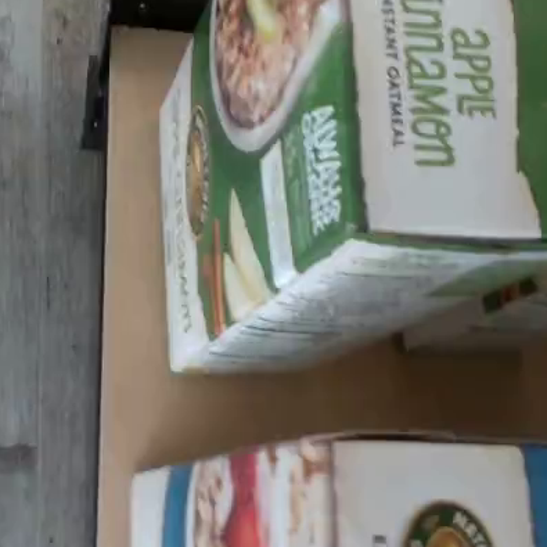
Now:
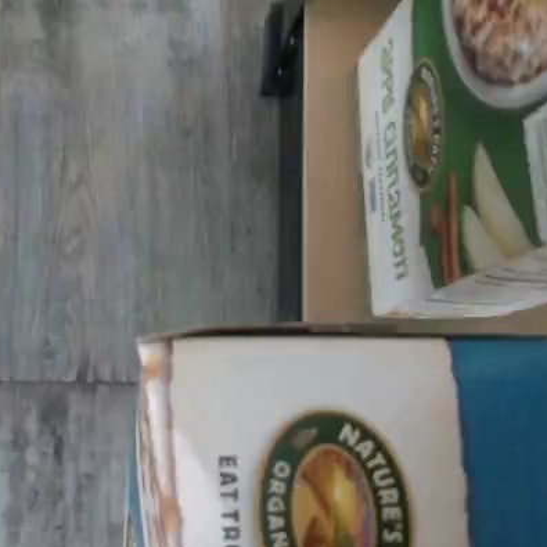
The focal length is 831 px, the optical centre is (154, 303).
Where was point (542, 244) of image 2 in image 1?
[277, 290]
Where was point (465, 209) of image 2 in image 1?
[225, 257]
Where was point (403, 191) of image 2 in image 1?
[186, 241]
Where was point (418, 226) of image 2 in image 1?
[196, 276]
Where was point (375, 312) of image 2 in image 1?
[173, 368]
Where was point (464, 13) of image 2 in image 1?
[223, 56]
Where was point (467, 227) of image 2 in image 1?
[227, 275]
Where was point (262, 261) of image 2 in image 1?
[79, 318]
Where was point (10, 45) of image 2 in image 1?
out of view
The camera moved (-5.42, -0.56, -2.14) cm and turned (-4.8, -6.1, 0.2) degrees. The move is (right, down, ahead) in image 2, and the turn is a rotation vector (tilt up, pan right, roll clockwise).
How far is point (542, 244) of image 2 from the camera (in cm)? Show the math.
Same point in image 1: (277, 290)
Lens distortion: small
Corrected for the turn = (277, 290) rotated by (4.8, 6.1, -0.2) degrees = (370, 218)
Parallax in x = 370 - 542 = -172 px
Pixels from centre = 370 - 154 = 216 px
Depth = (focal length * move right - pixels from centre * move ahead) / parallax = (831 * (-5.42) - 216 * (-2.14)) / (-172) = (-4504.02 - (-462.24)) / (-172) = -4041.78 / (-172) = 23.5 cm
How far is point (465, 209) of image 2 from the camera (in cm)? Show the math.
Same point in image 1: (225, 257)
Lens distortion: small
Corrected for the turn = (225, 257) rotated by (4.8, 6.1, -0.2) degrees = (316, 185)
Parallax in x = 316 - 465 = -149 px
Pixels from centre = 316 - 154 = 162 px
Depth = (focal length * move right - pixels from centre * move ahead) / parallax = (831 * (-5.42) - 162 * (-2.14)) / (-149) = (-4504.02 - (-346.68)) / (-149) = -4157.34 / (-149) = 27.9 cm
